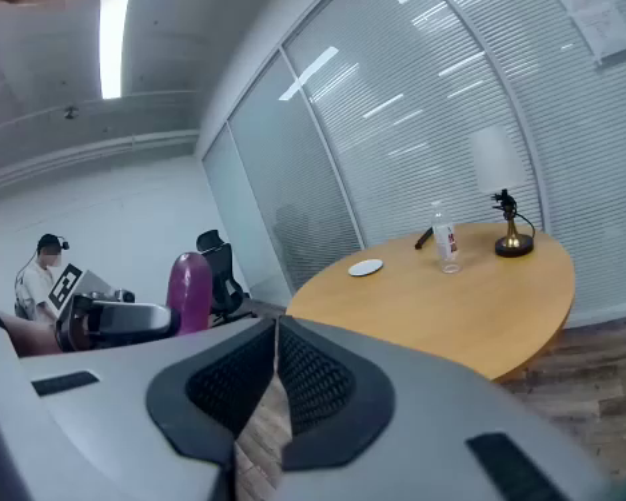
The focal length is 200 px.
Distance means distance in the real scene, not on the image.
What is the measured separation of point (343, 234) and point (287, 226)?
0.641 metres

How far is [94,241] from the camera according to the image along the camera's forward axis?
1847 millimetres

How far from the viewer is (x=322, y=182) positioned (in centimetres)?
151.1

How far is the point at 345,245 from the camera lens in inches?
63.11

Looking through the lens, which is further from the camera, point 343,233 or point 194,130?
point 194,130

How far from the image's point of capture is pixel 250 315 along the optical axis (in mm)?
2445

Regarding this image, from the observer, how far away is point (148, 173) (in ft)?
7.710

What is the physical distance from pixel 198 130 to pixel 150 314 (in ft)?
11.440

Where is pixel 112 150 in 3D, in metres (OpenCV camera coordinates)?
(-2.727, -1.308, 1.741)

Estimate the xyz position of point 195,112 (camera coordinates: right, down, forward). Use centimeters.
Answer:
(-182.1, -216.1, 240.0)

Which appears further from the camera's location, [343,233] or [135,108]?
[135,108]

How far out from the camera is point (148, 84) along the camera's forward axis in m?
1.752

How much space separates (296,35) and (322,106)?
66.2cm

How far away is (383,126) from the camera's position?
1.056 meters

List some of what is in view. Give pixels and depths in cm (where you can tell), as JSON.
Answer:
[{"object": "clear bottle", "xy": [443, 238]}, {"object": "eggplant", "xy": [188, 290], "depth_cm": 16.9}, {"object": "table lamp", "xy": [510, 230]}]

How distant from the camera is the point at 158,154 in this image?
7.994 ft

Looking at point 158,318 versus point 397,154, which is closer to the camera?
point 158,318

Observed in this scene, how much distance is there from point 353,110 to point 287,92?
0.648 m
